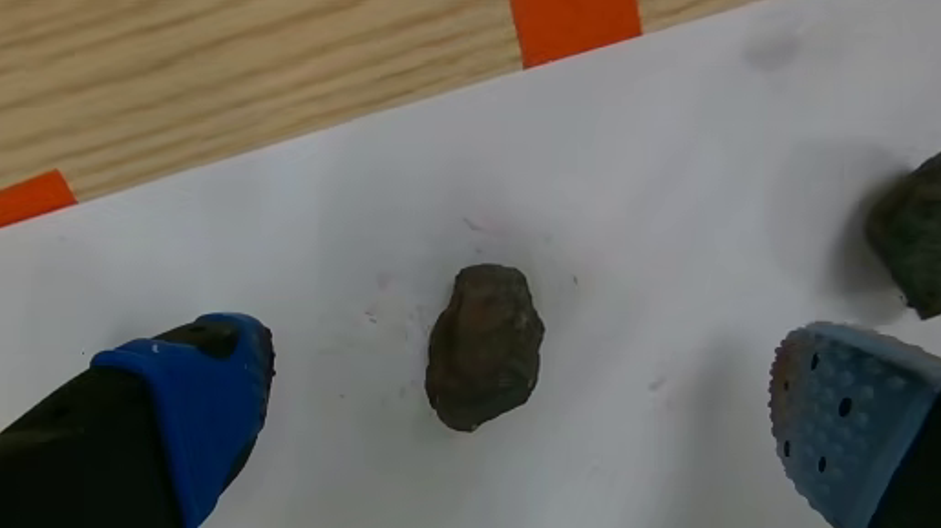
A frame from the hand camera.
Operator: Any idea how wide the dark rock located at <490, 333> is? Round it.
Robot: About 2 centimetres.
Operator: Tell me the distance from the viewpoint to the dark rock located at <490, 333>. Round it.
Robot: About 12 centimetres.
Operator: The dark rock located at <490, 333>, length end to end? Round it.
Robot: About 3 centimetres.
